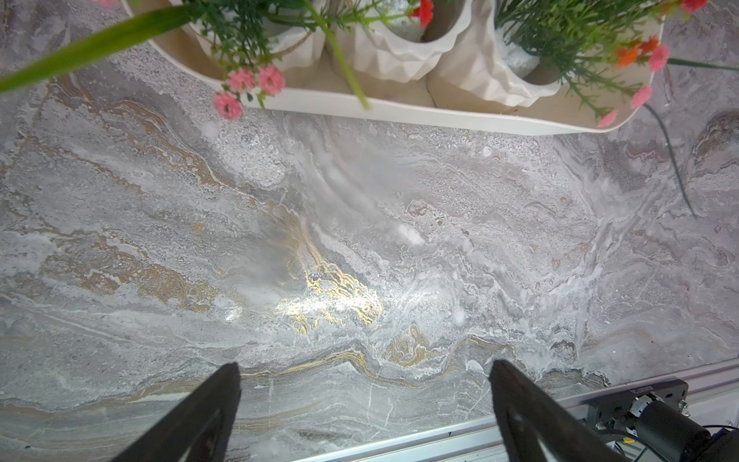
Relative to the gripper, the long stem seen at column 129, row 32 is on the left.
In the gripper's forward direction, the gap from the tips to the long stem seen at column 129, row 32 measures 5 centimetres.
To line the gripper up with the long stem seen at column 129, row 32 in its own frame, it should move 8 centimetres left and 10 centimetres up.
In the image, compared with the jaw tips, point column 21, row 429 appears lower.
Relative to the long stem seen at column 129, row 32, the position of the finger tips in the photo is lower.
